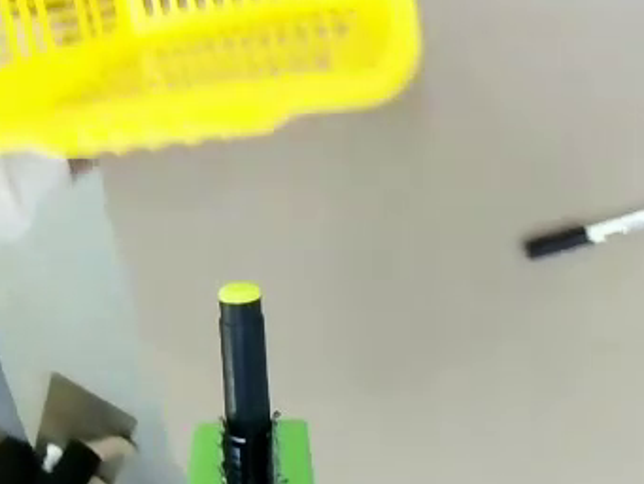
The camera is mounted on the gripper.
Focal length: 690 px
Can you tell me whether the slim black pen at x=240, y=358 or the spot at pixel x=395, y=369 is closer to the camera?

Looks like the slim black pen at x=240, y=358.

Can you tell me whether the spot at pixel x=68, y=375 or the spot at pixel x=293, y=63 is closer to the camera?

Looks like the spot at pixel x=293, y=63.

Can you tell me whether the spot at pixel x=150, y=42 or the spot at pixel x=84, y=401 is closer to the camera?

Looks like the spot at pixel x=150, y=42.

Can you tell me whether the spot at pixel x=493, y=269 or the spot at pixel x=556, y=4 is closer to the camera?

Looks like the spot at pixel x=556, y=4.

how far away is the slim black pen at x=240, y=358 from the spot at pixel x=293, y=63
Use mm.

Straight line: 232 mm.

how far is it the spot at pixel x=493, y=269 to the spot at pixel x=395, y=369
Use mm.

I'd say 120 mm.

